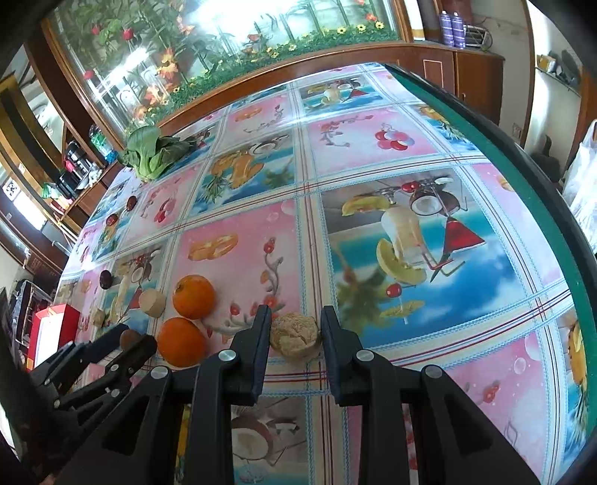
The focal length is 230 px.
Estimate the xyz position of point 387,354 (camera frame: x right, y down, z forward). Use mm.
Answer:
(48, 54, 106)

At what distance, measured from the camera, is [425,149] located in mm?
181

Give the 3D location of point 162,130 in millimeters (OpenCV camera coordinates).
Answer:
(-761, -695, 1009)

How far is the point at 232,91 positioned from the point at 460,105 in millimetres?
1072

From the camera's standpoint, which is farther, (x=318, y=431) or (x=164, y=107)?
(x=164, y=107)

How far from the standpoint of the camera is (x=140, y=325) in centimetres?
17.2

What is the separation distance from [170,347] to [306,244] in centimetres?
11.7

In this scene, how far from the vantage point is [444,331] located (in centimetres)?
10.1

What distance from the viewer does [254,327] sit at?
94 millimetres

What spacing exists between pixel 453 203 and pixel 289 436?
0.188 meters

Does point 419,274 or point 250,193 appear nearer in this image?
point 419,274

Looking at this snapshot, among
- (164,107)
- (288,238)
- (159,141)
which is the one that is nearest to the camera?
(288,238)

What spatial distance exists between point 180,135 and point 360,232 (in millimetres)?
491

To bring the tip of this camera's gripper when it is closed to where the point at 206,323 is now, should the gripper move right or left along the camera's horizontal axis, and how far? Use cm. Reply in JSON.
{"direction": "left", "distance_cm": 6.6}

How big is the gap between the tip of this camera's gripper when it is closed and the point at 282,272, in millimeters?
37

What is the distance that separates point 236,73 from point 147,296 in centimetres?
120.0

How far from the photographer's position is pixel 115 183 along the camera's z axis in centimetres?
49.0

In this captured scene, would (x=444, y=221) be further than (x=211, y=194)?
No

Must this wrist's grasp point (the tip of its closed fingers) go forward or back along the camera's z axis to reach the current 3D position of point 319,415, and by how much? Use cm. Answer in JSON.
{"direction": "back", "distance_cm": 3.1}

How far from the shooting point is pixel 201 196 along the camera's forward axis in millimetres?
249

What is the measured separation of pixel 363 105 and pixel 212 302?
311 millimetres

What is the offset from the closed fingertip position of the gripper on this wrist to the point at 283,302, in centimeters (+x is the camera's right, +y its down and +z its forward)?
(-0.9, -0.5, 1.4)

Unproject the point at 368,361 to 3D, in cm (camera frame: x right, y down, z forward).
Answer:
(2.5, 3.7, 6.9)

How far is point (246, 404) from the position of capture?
2.41 inches

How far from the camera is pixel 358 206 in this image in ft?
0.548

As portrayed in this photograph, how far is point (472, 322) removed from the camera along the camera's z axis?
3.78 inches

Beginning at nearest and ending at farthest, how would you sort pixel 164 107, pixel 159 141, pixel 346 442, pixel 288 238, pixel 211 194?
pixel 346 442, pixel 288 238, pixel 211 194, pixel 159 141, pixel 164 107
